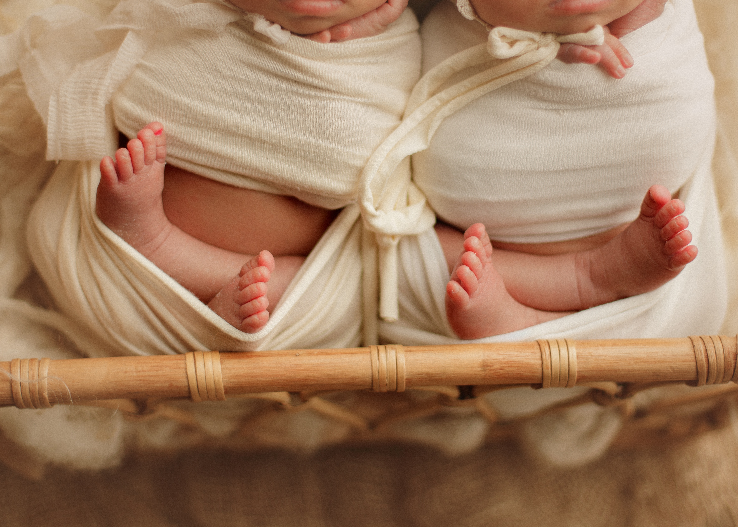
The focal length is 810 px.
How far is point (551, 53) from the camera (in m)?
0.443
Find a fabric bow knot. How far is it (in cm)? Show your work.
Location: (536, 40)
Endpoints: (487, 43), (604, 36)
Size in pixels = √((604 − 487)² + (43 − 36)²) = 117 px
Physical size ≈ 6.3 cm
Depth = focal length × physical size ÷ size in pixels = 810 × 6.3 ÷ 117 = 43.6 cm
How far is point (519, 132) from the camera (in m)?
0.466
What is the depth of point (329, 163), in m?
0.460
